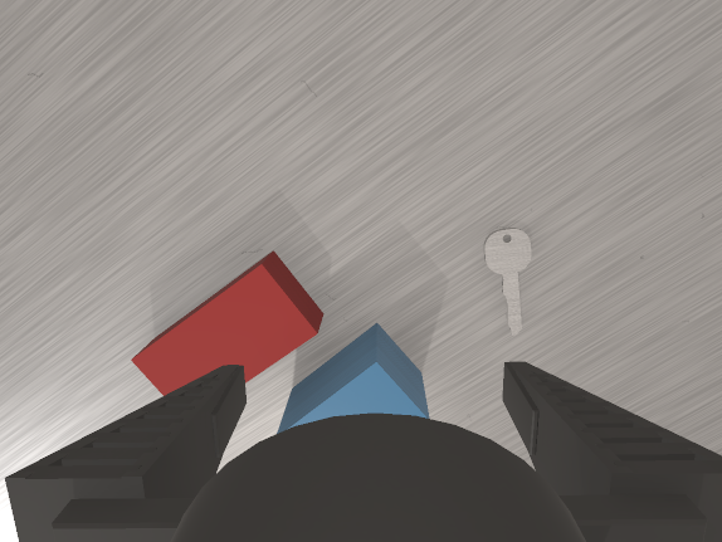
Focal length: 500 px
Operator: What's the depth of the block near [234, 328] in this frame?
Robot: 0.224 meters
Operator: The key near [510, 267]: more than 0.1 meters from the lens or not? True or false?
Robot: True
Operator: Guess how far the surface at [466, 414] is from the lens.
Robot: 0.260 meters
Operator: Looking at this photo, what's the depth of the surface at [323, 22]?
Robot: 0.211 meters
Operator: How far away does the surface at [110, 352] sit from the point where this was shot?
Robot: 0.258 meters
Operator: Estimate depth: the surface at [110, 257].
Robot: 0.244 meters
